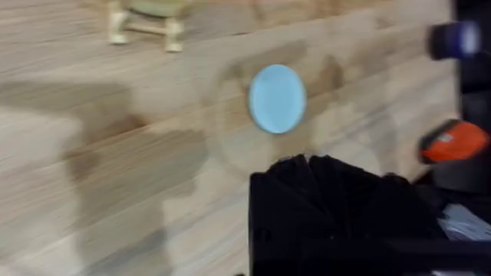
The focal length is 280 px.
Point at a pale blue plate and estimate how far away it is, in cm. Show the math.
Location: (277, 93)
Edge pixels: (277, 64), (277, 133)
Size in pixels = 133 - 64 = 69 px
Physical size: about 11.5 cm
Distance = focal length * physical size / size in pixels = 280 * 11.5 / 69 = 46.7 cm
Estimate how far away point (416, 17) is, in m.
0.70
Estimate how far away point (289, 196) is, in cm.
14.7
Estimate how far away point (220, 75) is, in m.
0.42
